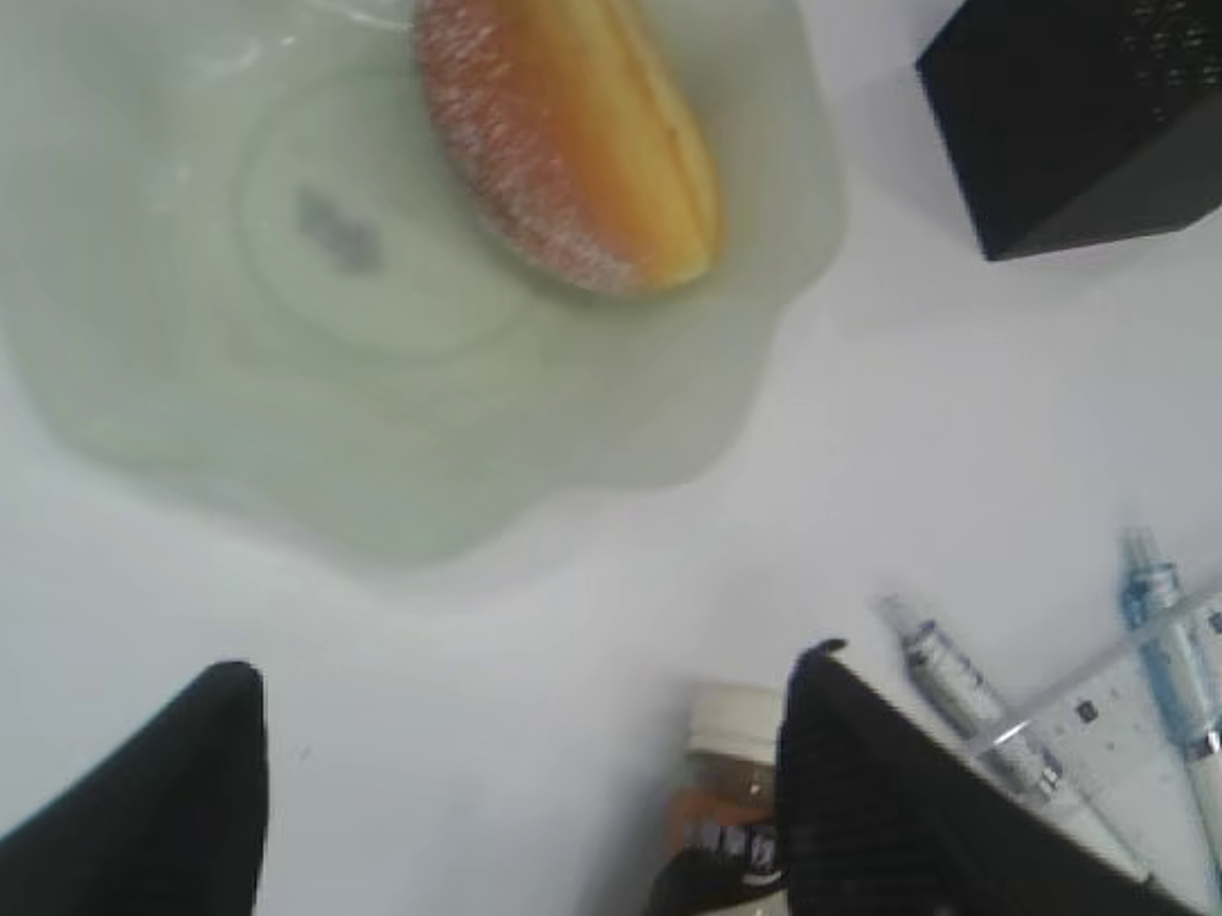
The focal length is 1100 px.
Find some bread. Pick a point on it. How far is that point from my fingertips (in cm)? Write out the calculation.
Where the fingertips would meet: at (524, 738), depth ≈ 12.0 cm
Bread: at (563, 122), depth ≈ 26.4 cm
Ahead = object depth − fingertip depth = 26.4 − 12.0 = 14.4 cm
Right of the fingertips ≈ 1.2 cm
Down from the fingertips ≈ -10.9 cm
Straight-line distance = √(ahead² + right² + down²) = √(14.4² + 1.2² + (-10.9)²) = 18.1 cm
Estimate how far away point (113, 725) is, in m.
0.274
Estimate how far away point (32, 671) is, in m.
0.275
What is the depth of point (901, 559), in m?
0.313
